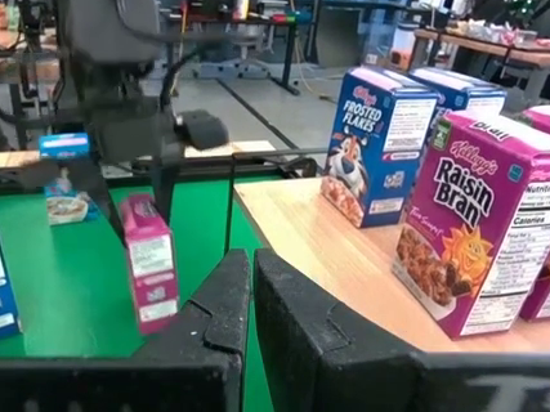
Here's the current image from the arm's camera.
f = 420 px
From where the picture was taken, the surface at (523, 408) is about 3.9 cm away.
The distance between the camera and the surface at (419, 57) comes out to 391.0 cm.
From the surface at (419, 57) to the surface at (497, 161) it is 406.8 cm.
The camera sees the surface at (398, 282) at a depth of 31.9 cm.
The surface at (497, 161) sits 23.5 cm from the camera.
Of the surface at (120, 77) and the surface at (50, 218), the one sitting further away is the surface at (50, 218).
